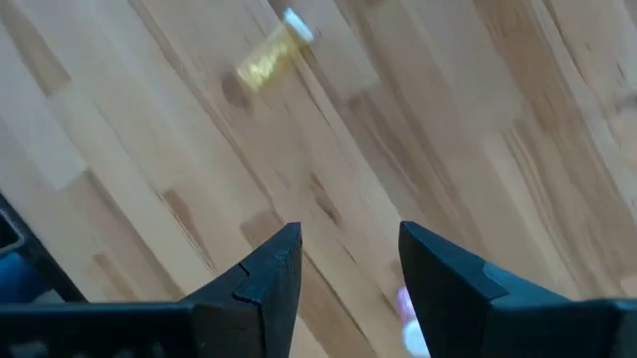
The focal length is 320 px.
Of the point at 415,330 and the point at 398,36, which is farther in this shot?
the point at 415,330

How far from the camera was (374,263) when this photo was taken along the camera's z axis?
292 millimetres

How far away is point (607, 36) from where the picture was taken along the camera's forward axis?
9.56 inches

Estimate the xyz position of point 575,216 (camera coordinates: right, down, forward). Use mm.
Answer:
(214, 32, 272)

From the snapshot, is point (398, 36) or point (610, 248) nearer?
point (398, 36)

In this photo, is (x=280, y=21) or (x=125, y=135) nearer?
(x=280, y=21)

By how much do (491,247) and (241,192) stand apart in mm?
226

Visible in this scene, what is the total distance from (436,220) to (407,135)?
0.078m

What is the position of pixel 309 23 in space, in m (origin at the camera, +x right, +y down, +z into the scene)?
(-0.013, -0.125, 0.256)

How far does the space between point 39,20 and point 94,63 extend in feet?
0.183

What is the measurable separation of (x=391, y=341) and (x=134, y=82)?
1.091ft

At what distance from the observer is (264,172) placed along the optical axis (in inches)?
11.13

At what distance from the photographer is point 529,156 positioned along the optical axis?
0.264 metres

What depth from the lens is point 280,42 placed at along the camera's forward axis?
0.259 m

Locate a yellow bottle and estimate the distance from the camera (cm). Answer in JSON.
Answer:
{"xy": [269, 55], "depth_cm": 26.1}

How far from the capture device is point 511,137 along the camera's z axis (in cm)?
26.2

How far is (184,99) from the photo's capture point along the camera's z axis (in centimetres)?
27.5

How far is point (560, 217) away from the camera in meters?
0.273
